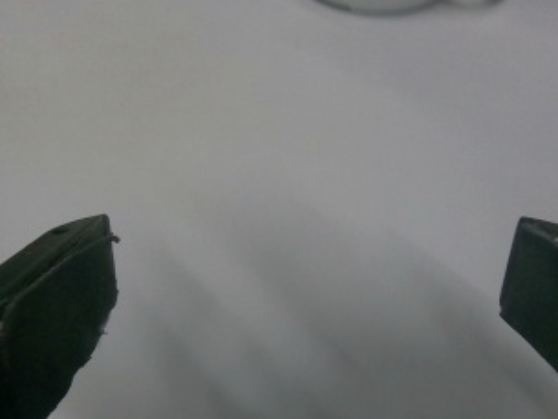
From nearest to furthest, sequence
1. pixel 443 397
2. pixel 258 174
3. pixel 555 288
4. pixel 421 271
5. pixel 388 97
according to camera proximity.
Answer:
pixel 555 288 < pixel 443 397 < pixel 421 271 < pixel 258 174 < pixel 388 97

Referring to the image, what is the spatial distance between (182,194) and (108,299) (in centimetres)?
9.3

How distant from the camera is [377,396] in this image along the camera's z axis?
126 millimetres

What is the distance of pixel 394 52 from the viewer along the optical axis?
0.24 m

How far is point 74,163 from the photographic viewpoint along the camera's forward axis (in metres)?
0.18

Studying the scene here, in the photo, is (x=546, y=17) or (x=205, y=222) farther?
(x=546, y=17)

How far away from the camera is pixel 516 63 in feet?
0.78

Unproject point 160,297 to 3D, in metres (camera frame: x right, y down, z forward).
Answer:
(-0.043, 0.032, 0.142)

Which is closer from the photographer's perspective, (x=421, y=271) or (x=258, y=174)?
(x=421, y=271)

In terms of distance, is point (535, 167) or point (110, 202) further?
point (535, 167)

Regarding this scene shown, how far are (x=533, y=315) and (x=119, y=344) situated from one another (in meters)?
0.12

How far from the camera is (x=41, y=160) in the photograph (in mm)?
178

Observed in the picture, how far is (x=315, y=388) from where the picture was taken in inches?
4.98

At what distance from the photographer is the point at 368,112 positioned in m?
0.20

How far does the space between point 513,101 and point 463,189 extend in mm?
76

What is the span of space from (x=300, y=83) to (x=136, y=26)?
115 mm

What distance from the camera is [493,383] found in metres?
0.13

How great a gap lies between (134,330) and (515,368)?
0.419 ft

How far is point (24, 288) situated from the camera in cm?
6.0

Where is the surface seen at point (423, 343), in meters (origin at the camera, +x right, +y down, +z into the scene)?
(0.049, 0.045, 0.137)

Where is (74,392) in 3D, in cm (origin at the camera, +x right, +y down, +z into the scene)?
(-6.5, 5.8, 12.2)

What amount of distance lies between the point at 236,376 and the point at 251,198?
0.236 ft

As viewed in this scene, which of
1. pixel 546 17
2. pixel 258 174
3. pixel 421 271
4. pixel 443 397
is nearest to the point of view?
pixel 443 397
